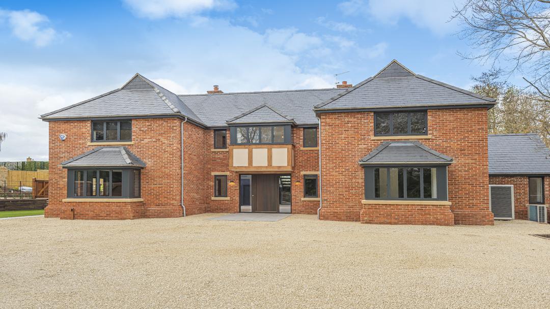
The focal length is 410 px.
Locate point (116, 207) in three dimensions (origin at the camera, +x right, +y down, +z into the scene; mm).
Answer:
(-6487, 2176, 16656)

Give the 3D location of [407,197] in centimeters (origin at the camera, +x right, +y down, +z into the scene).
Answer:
(479, 157, 1471)

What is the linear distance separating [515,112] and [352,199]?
6642 millimetres

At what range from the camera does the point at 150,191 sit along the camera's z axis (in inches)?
695

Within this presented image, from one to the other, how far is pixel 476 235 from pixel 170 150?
39.7 feet

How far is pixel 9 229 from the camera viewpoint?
1353cm

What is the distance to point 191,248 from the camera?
30.9 ft

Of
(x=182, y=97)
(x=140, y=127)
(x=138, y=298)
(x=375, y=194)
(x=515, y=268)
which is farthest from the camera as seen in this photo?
(x=182, y=97)

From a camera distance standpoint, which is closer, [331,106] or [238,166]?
[331,106]

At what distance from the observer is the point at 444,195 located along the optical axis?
14.3 meters

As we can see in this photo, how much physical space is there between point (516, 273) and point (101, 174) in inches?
598

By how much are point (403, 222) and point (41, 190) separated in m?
24.3

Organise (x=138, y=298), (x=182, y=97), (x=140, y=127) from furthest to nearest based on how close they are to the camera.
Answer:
(x=182, y=97) → (x=140, y=127) → (x=138, y=298)

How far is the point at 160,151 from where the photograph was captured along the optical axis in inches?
696

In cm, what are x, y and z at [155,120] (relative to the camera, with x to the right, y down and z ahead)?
(-521, -148, 1777)

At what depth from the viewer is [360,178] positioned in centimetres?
1588

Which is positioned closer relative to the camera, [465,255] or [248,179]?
[465,255]

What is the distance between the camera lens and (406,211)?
14.6m

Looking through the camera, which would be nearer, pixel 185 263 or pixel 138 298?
pixel 138 298

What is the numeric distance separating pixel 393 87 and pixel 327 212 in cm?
582

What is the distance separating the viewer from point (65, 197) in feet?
58.7

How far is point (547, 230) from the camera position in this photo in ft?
42.8

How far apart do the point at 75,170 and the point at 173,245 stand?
30.7 feet
